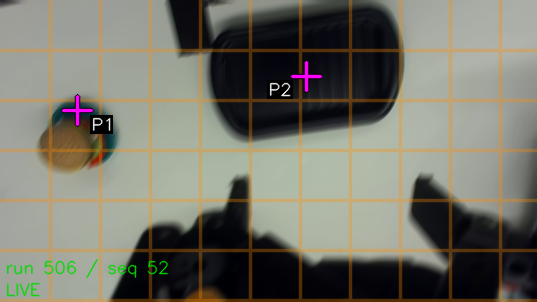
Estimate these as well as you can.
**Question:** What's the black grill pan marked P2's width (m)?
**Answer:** 0.154 m.

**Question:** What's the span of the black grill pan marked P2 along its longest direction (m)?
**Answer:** 0.261 m.

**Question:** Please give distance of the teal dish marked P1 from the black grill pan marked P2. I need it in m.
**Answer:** 0.339 m.

